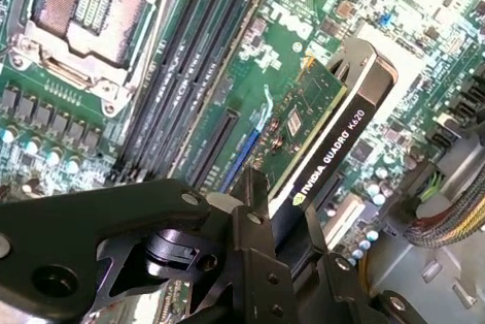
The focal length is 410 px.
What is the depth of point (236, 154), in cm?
26.8
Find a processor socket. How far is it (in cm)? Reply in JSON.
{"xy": [85, 31], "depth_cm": 22.8}
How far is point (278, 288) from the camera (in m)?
0.089
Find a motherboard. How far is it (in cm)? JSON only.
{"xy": [110, 77], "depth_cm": 23.8}
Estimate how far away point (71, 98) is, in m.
0.247
